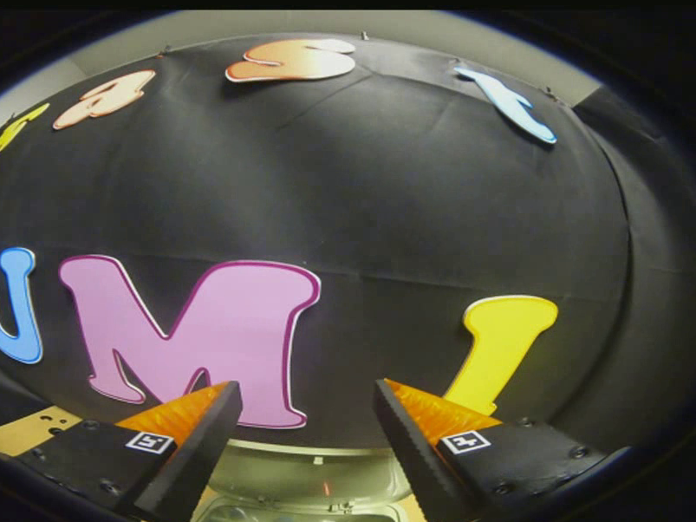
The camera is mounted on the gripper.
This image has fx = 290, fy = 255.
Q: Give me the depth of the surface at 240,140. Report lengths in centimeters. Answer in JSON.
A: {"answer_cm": 26.0}
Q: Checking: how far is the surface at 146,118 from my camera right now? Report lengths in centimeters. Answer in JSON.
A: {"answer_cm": 24.4}
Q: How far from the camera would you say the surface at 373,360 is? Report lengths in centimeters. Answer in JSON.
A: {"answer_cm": 29.8}
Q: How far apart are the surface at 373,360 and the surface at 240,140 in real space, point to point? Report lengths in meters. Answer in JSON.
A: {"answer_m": 0.321}
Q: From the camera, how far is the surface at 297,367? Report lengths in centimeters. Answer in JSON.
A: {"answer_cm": 28.5}
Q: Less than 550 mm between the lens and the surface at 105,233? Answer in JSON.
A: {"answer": true}
